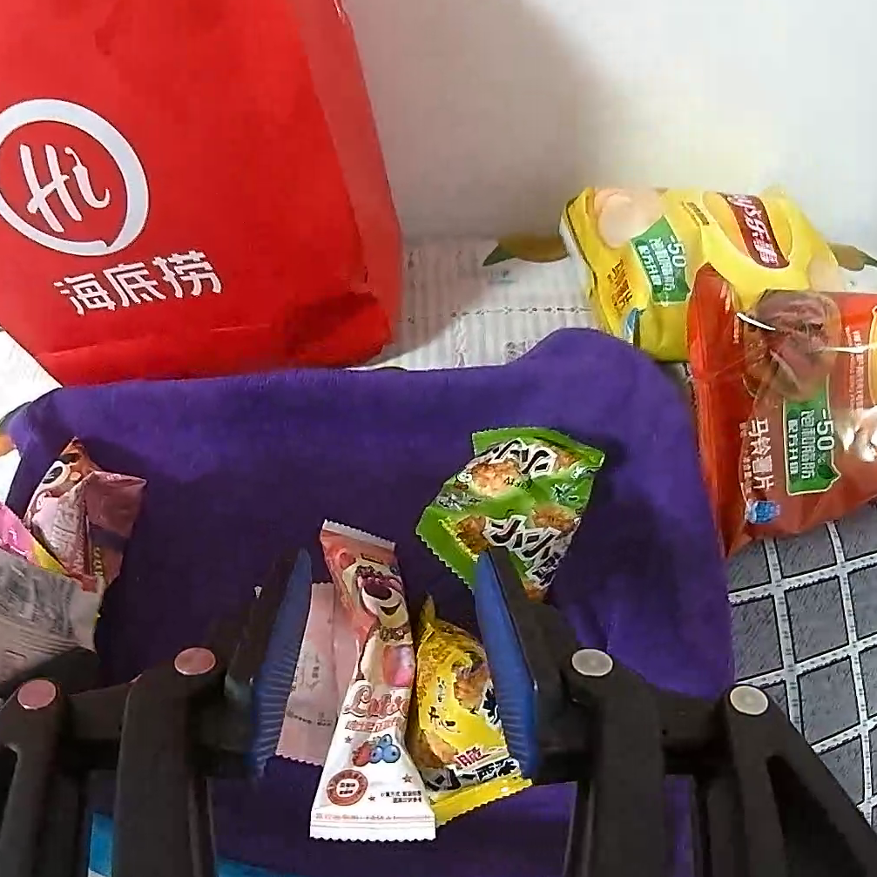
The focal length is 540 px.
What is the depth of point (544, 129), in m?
0.27
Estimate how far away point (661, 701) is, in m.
0.07
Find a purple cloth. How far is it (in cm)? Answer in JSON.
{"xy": [340, 441], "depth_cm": 25.2}
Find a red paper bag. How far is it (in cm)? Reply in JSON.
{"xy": [139, 137], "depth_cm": 15.7}
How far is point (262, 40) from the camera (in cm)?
13.2
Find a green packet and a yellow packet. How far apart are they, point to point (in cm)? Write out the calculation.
Green packet: at (514, 502), depth ≈ 18.6 cm
Yellow packet: at (460, 693), depth ≈ 14.4 cm
Difference in the image plane ≈ 5.7 cm
Depth difference = 18.6 - 14.4 = 4.2 cm
Total distance = sqrt(difference in the image plane^2 + depth difference^2) = sqrt(5.7^2 + 4.2^2) = 7.1 cm
